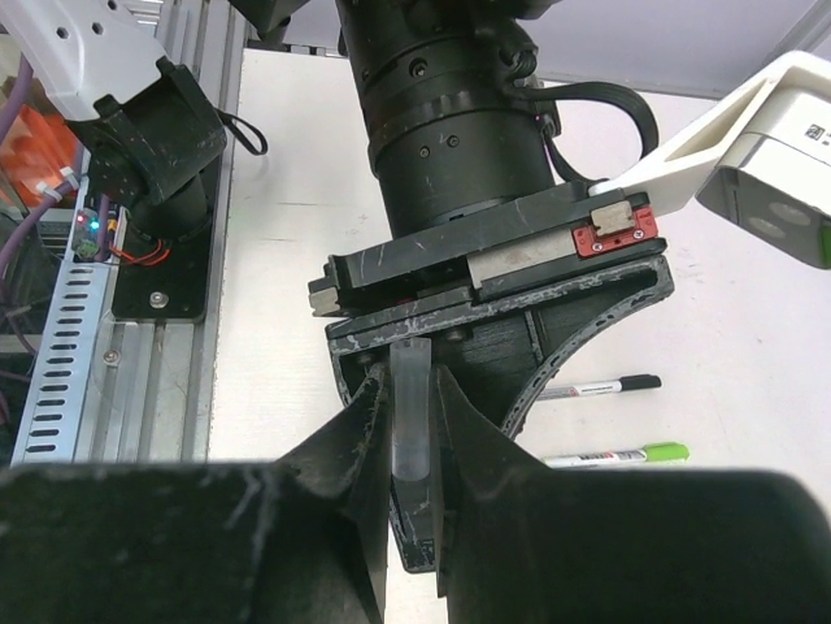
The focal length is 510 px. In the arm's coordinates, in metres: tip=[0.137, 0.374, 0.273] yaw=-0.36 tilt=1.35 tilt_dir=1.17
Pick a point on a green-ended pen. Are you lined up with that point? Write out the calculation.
Green-ended pen: pixel (668, 451)
Spot straight below the gripper: (412, 375)
Error right in the picture ≈ 0.268 m
Error up in the picture ≈ 0.038 m (as if seen from straight overhead; perspective puts the point's pixel below the landing spot)
Picture right, in the arm's axes = (cos(yaw), sin(yaw)) = (cos(-0.36), sin(-0.36)) = (0.936, -0.352)
Picture up, in the arm's axes = (-sin(yaw), cos(yaw)) = (0.352, 0.936)
Move = error right · picture right + error up · picture up = 0.268 · (0.936, -0.352) + 0.038 · (0.352, 0.936) = (0.264, -0.059) m
Target = tip + move = (0.137, 0.374) + (0.264, -0.059) = (0.401, 0.315) m
Length of the move = √(0.264² + (-0.059)²) = 0.271 m
Lined up (within 0.02 m)? 0.271 ≥ 0.02, so no
